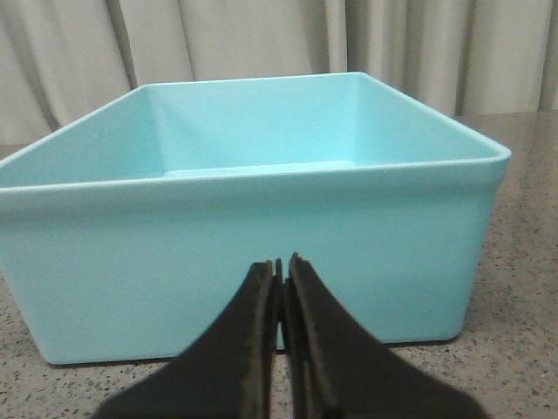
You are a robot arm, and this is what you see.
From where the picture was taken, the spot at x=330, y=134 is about 483mm away.
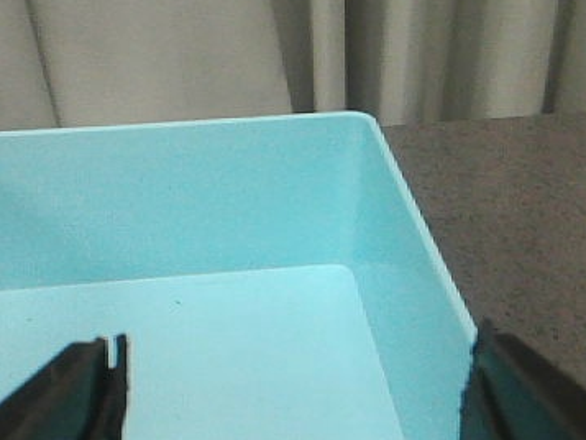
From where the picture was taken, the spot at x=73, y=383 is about 98mm away.
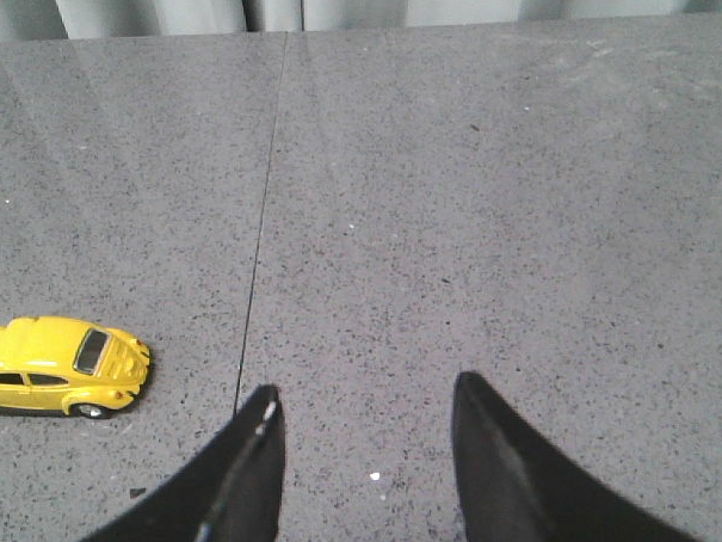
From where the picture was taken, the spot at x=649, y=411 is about 308mm away.
